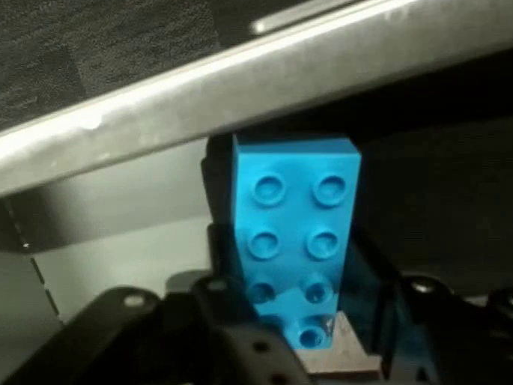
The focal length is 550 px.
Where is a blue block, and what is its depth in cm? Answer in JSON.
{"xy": [296, 176], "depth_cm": 14.6}
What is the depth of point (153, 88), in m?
0.14
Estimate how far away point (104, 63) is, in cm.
114.1
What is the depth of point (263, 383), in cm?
8.7
